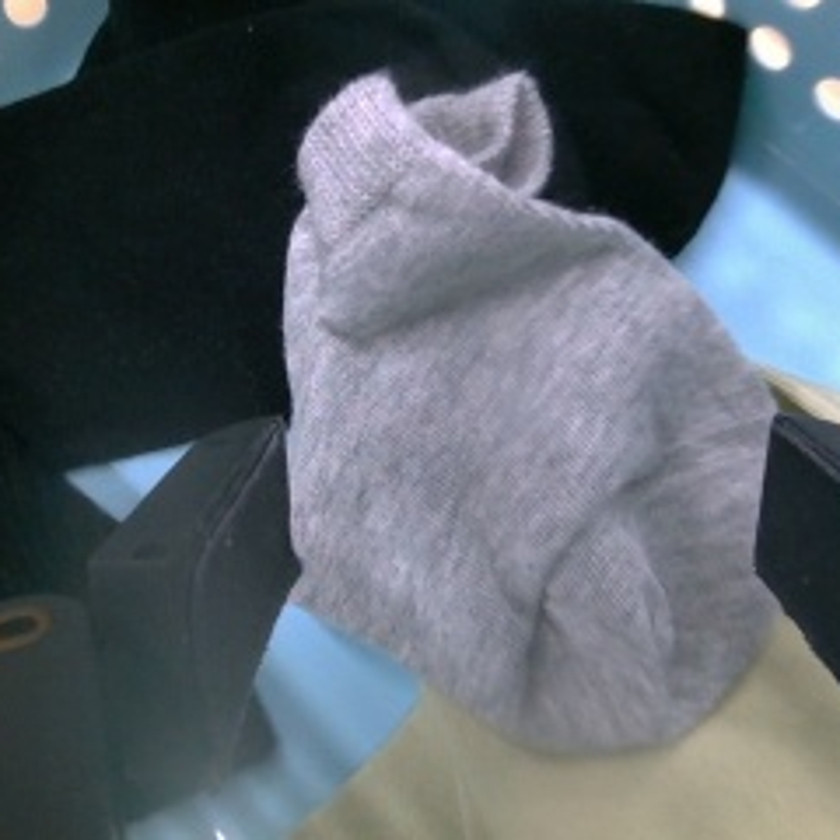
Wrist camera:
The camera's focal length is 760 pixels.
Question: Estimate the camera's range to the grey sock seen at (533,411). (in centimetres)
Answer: It's 11.5 centimetres away.

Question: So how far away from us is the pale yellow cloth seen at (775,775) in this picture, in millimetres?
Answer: I'd say 125 millimetres.

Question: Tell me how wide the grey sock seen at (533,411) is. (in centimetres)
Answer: roughly 7.7 centimetres

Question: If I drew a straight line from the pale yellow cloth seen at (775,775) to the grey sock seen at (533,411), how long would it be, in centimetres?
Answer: Close to 7.3 centimetres.

